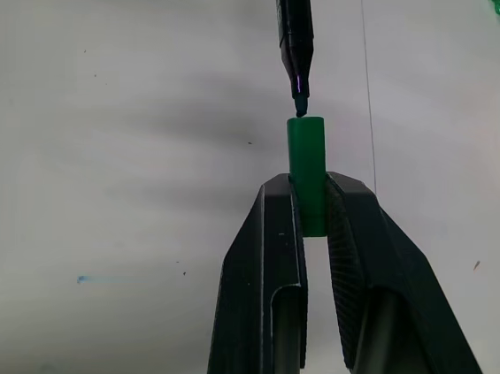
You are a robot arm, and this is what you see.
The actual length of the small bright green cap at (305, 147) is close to 33 mm.
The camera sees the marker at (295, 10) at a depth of 113 mm.
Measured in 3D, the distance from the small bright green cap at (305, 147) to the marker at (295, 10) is 49 mm.
